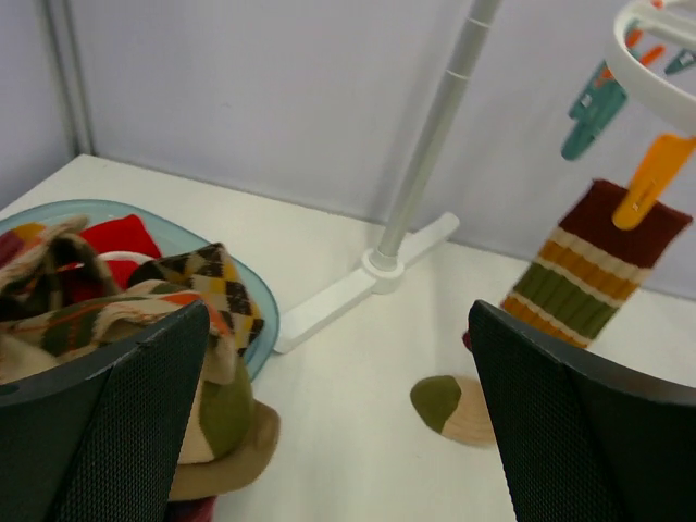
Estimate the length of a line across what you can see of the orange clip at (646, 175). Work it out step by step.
Physical size ≈ 1.9 cm
Edges: (637, 168), (664, 188)
Size in pixels = √((664 − 637)² + (188 − 168)²) = 34 px
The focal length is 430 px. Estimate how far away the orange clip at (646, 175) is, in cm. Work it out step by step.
Distance = focal length × physical size / size in pixels = 430 × 1.9 / 34 = 24.0 cm
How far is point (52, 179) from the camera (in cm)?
55.0
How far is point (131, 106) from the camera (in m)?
0.588
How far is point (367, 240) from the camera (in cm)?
59.2
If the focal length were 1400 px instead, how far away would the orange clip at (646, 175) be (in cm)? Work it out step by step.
Distance = focal length × physical size / size in pixels = 1400 × 1.9 / 34 = 78.2 cm
